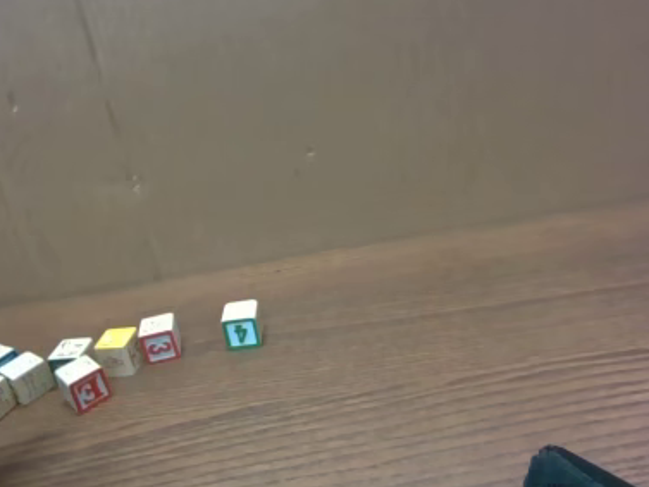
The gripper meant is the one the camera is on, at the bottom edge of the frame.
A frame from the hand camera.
Question for the scene: gripper goes 80 centimeters ahead in its facing direction — is the red-lettered cube @ (157, 331) still beyond it?
Answer: Nope.
From the jaws, how far left or right is the green-faced cube @ (241, 331)? [centimeters]
Answer: Estimate: 1.7 centimeters left.
What's the z-distance of the green-faced cube @ (241, 331) from the camera? [centimeters]
Answer: Close to 47.5 centimeters.
Should the TCP slide left or right to align with the red-lettered cube @ (157, 331)?
Answer: Hmm, left.
